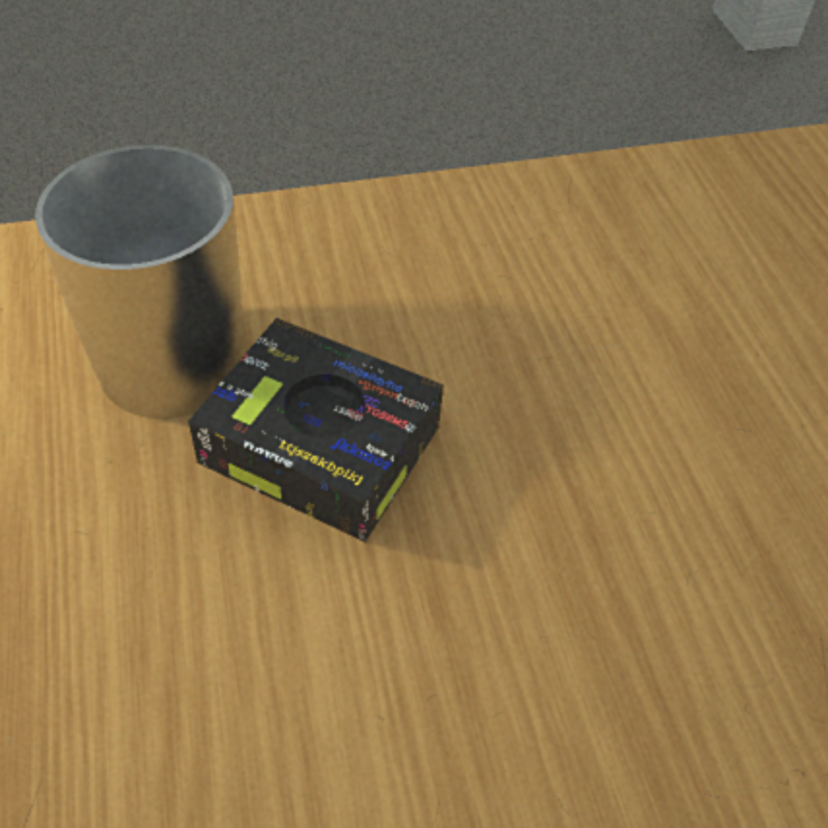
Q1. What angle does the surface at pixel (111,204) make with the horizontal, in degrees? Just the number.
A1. 89

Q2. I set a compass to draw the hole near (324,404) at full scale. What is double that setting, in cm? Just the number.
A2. 4

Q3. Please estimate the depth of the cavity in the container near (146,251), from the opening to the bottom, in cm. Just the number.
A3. 10

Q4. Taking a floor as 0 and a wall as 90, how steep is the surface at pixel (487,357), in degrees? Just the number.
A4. 0

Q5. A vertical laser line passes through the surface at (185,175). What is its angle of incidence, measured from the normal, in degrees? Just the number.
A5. 89

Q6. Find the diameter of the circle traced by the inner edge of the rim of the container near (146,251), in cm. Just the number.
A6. 8

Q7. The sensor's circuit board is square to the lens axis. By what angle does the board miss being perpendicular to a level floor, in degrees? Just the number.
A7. 50

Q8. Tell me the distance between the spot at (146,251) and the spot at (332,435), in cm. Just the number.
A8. 15

